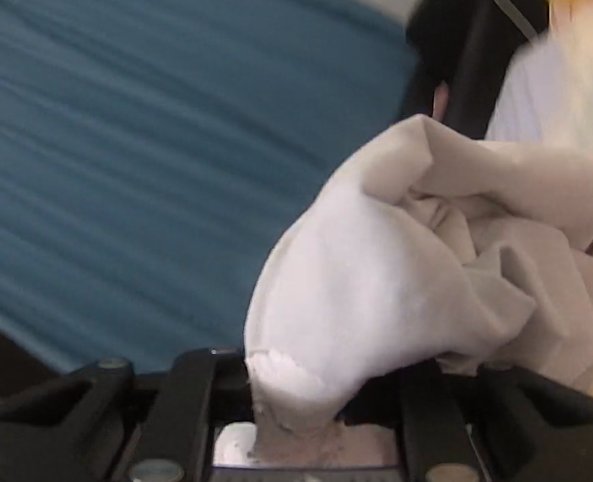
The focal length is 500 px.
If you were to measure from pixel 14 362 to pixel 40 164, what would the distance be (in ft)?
2.621

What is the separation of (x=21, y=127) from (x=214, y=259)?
0.873m

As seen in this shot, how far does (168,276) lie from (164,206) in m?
0.237

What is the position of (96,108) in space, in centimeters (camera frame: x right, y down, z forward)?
(-71.8, -46.3, 165.4)

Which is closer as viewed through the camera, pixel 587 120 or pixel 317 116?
pixel 587 120

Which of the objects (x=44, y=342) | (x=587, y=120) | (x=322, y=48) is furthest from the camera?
(x=322, y=48)

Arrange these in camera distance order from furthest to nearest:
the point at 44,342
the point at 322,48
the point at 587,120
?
the point at 322,48 → the point at 44,342 → the point at 587,120

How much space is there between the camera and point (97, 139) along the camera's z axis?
165.4 centimetres

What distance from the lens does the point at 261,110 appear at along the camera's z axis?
1.720 metres

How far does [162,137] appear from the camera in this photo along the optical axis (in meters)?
1.680

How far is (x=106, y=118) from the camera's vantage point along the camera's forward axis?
1.658 metres

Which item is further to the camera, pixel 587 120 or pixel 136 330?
pixel 136 330

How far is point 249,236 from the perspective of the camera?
171.3 cm

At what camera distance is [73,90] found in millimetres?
1646

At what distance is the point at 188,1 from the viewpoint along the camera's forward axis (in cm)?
169.5

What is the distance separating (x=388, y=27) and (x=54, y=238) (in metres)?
1.447

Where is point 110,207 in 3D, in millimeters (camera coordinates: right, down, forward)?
(-642, -109, 1659)

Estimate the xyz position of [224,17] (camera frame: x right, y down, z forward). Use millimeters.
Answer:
(-267, -815, 1709)

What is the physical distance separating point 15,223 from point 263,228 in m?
0.901

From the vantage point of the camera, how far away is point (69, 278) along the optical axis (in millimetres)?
1630

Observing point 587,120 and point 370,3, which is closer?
point 587,120

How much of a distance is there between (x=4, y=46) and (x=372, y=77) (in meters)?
1.439

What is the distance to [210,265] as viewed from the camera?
5.569ft
